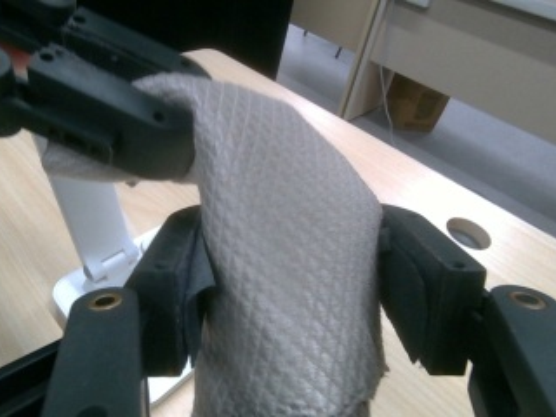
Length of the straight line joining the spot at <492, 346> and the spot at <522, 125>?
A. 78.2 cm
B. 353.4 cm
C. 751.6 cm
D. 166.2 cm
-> D
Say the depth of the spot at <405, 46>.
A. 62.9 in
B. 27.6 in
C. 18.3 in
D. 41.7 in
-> A
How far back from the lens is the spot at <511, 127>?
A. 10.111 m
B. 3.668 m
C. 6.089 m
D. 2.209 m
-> D
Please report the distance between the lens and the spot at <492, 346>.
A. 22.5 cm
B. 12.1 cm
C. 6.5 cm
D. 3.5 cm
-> C
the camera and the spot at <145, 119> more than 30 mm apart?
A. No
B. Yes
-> B
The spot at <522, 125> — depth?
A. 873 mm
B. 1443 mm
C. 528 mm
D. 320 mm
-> B
